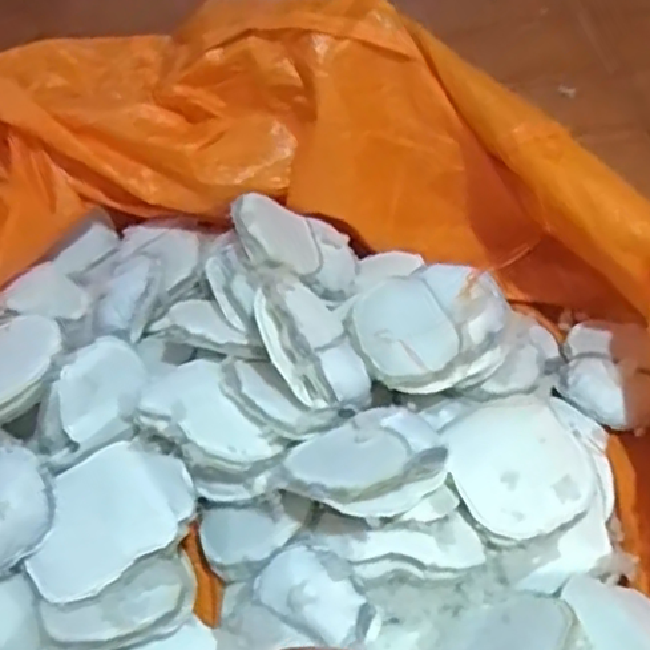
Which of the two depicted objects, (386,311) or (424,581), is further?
(386,311)

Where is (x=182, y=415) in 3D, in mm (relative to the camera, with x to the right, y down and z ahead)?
(-149, 95, 857)

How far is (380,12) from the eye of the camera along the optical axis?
3.074ft

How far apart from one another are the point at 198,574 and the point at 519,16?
125.7cm

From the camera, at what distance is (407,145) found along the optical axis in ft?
3.360

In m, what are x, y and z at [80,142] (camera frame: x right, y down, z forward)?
(-0.315, -0.234, 1.068)

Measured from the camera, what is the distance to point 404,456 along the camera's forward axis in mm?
803

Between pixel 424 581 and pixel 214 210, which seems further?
pixel 214 210

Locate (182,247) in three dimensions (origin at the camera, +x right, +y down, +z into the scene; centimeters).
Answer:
(-19.1, -10.3, 110.6)

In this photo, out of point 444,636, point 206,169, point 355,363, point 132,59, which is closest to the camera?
point 444,636

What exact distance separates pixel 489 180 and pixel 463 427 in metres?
0.350

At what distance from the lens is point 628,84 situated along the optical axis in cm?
142.7

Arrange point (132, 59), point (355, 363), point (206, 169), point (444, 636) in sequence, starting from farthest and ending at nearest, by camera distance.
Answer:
point (132, 59) → point (206, 169) → point (355, 363) → point (444, 636)

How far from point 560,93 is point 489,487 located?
2.852 ft

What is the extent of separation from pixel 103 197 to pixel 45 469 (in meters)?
0.420

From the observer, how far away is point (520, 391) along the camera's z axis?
0.947 metres

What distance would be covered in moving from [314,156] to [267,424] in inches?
13.80

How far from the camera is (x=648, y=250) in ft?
2.876

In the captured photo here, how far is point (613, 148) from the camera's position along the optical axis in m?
1.333

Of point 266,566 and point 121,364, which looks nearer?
point 266,566

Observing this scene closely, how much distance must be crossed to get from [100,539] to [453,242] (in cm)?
58.2

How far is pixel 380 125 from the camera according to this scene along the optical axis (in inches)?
39.54

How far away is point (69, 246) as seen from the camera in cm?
115.9
